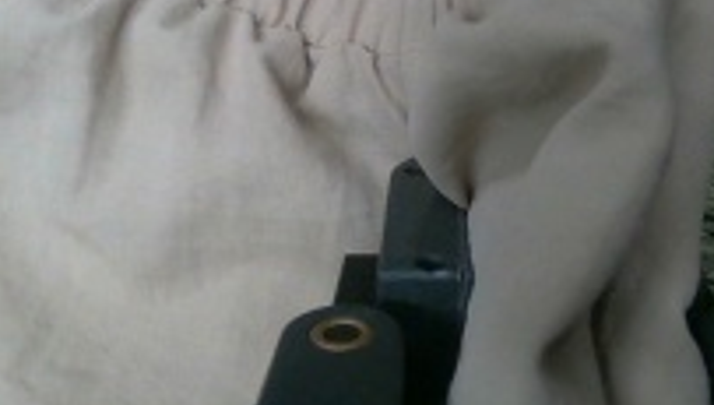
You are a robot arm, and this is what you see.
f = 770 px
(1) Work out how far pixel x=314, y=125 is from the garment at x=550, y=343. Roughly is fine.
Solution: 0.09m or so.
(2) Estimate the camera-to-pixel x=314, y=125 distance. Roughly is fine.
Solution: About 0.15m.
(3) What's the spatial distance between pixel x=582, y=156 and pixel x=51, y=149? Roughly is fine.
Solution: Best guess: 0.13m.
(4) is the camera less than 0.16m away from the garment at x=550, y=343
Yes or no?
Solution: yes
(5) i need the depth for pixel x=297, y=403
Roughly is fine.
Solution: Estimated at 0.07m.
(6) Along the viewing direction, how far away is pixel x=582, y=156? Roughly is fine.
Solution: 0.07m.
